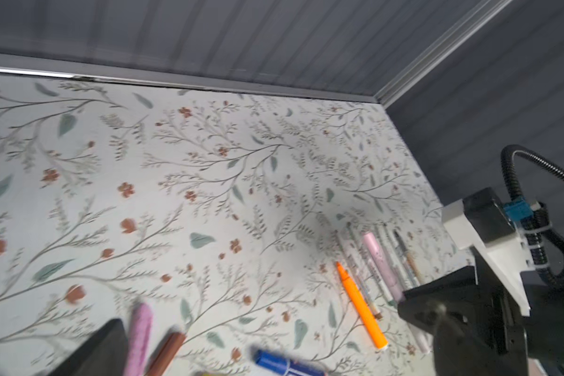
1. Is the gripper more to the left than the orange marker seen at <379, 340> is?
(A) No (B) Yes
B
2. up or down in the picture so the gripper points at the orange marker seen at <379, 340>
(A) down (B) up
A
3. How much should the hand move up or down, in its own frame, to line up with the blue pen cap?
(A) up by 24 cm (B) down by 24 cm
B
